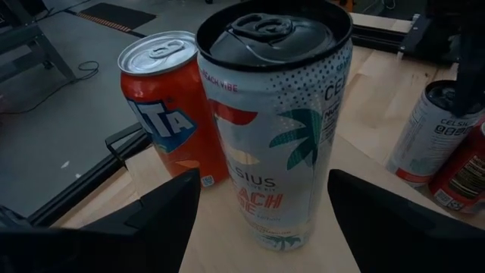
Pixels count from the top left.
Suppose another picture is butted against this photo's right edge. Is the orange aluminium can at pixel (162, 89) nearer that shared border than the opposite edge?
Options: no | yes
no
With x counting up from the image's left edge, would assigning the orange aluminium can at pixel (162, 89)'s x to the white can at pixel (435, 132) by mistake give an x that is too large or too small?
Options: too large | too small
too small
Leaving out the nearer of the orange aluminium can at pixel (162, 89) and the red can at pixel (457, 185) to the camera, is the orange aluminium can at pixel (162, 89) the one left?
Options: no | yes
no
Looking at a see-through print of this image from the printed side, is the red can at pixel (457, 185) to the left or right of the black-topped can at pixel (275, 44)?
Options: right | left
right
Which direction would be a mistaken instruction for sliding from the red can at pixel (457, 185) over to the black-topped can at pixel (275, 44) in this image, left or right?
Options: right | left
right
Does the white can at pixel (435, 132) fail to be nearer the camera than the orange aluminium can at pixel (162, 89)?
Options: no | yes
yes
